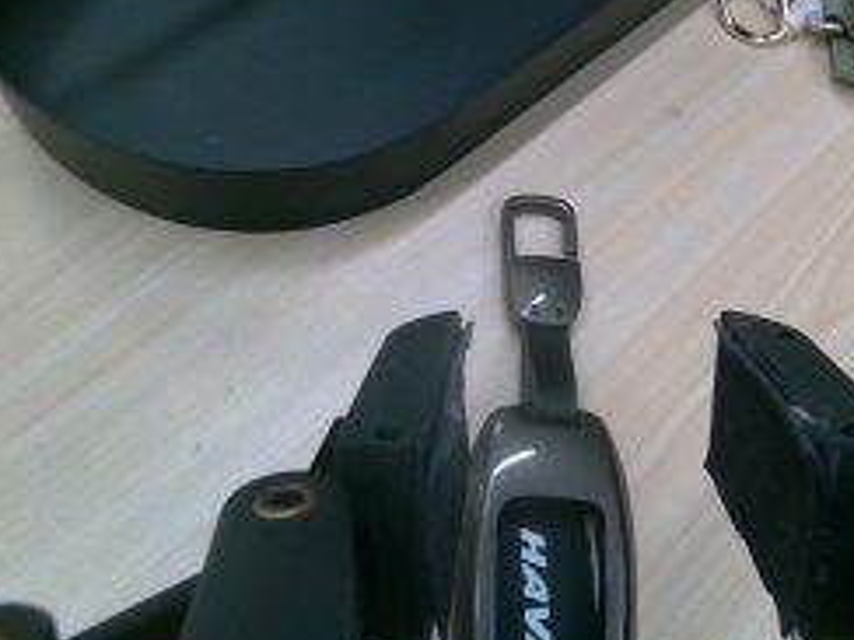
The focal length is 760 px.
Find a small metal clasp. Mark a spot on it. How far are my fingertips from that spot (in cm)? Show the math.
Where the fingertips would meet: at (583, 376), depth ≈ 11.4 cm
Small metal clasp: at (789, 1), depth ≈ 26.9 cm
Forward = object depth − fingertip depth = 26.9 − 11.4 = 15.5 cm
Right of the fingertips ≈ 8.7 cm
Down from the fingertips ≈ -12.3 cm
Distance = √(forward² + right² + down²) = √(15.5² + 8.7² + (-12.3)²) = 21.6 cm
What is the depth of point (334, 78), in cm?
22.7
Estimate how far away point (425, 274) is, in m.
0.21
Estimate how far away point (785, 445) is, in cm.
8.1
